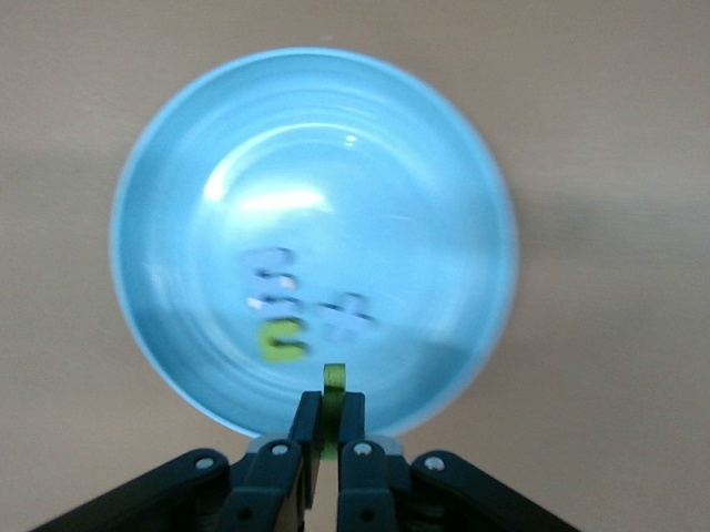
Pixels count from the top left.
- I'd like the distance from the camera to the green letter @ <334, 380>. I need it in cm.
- roughly 15.7 centimetres
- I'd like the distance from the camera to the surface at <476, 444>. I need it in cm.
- roughly 25.1 centimetres
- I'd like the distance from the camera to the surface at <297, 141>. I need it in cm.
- roughly 22.1 centimetres
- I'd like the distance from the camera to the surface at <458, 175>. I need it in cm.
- roughly 21.0 centimetres
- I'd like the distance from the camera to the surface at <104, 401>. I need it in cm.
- roughly 26.1 centimetres
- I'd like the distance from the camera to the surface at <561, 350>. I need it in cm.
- roughly 23.9 centimetres
